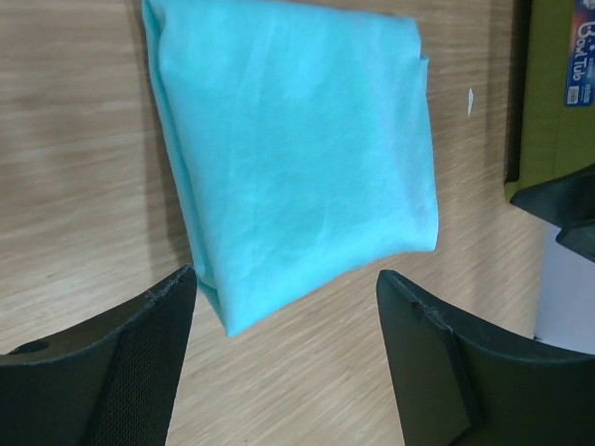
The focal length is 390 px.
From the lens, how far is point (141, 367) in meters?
0.093

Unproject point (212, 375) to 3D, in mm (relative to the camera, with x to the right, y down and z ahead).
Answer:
(-59, 106, 269)

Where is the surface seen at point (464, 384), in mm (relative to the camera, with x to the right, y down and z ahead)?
(33, 32, 76)

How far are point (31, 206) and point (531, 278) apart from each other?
0.752 metres

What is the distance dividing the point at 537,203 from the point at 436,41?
18.0 cm

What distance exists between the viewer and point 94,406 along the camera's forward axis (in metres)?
0.071

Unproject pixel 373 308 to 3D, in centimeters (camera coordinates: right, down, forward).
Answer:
(7.5, 8.4, 38.3)

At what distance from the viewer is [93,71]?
0.623 feet

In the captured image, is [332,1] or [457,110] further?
[457,110]

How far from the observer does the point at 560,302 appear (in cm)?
74.3

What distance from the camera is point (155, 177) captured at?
0.219 m

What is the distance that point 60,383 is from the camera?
60mm

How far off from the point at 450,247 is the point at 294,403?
0.852 ft

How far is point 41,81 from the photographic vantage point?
17.7cm

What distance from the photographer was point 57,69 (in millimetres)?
180

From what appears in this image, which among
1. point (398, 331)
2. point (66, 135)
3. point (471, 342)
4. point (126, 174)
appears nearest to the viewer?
point (471, 342)

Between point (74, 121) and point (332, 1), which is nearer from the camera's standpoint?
point (74, 121)

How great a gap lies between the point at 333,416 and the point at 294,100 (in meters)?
0.294

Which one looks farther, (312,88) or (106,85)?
(312,88)

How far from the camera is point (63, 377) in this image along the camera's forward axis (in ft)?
0.200

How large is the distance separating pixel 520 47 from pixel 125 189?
51.4 centimetres

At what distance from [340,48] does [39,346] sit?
23.8 cm

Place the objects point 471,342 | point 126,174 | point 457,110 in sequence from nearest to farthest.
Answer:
point 471,342
point 126,174
point 457,110
